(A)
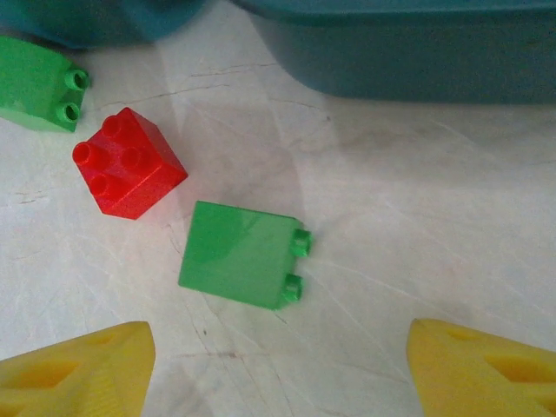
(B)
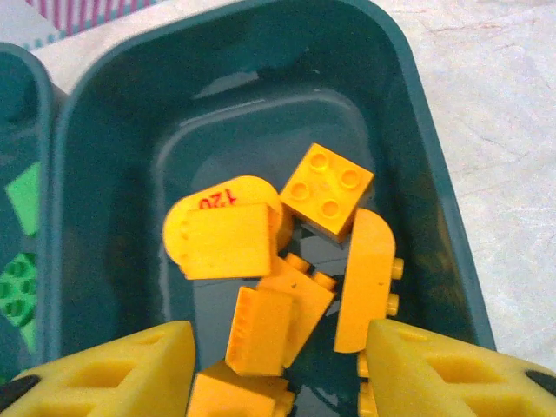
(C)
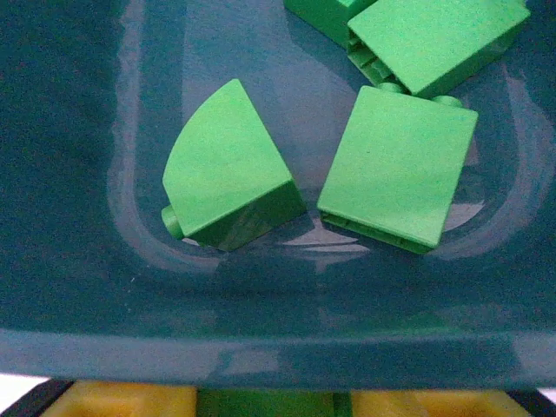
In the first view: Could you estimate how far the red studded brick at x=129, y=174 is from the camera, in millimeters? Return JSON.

{"answer_mm": 129}

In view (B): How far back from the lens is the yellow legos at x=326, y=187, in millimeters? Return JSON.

{"answer_mm": 152}

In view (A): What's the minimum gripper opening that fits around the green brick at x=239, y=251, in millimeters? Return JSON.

{"answer_mm": 40}

